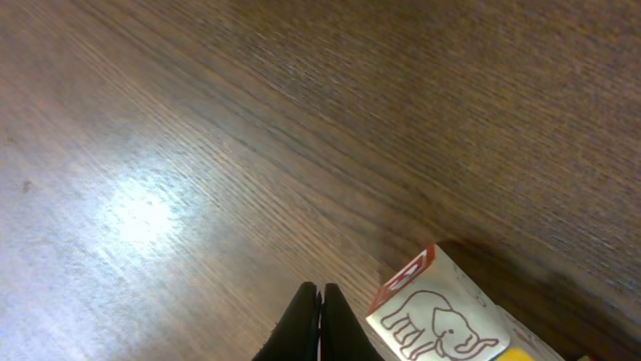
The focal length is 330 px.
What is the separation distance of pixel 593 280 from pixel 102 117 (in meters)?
0.235

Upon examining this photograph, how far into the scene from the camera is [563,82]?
0.109 m

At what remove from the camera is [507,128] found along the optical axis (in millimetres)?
115

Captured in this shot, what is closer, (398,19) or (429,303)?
(429,303)

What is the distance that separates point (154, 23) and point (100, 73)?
0.045 m

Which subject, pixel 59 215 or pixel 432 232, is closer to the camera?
pixel 432 232

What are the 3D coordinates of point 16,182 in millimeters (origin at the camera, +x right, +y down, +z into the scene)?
(-194, 2, 207)

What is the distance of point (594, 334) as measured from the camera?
0.108 metres

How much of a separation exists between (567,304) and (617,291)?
1.5 cm

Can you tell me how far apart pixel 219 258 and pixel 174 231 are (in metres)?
0.030

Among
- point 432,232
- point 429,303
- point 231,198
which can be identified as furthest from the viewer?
point 231,198

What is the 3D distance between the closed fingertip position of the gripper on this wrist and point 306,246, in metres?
0.047

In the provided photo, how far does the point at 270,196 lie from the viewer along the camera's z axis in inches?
5.78

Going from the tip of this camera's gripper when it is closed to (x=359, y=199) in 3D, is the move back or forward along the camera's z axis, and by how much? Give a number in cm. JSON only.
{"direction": "forward", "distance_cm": 3.8}

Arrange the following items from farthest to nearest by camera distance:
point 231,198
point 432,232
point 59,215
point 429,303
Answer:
point 59,215 > point 231,198 > point 432,232 > point 429,303

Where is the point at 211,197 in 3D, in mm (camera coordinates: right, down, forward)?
(-51, 9, 157)

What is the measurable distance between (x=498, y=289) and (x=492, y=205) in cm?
3.1

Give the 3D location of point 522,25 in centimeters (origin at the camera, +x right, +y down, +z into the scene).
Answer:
(7.1, -5.3, 11.2)

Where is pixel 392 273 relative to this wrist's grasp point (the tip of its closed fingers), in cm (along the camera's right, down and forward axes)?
(3.0, 0.3, 3.5)

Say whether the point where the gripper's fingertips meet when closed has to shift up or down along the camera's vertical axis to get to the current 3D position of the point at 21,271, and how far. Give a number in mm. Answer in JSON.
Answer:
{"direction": "down", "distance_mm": 25}

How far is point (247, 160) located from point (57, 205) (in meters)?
0.135

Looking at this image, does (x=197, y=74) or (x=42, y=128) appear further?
(x=42, y=128)

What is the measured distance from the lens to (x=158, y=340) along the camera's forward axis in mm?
172

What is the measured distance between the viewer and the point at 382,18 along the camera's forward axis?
0.128 m

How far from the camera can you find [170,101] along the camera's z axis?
6.45 inches

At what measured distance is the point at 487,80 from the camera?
116 millimetres

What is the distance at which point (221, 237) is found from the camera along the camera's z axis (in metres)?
0.156
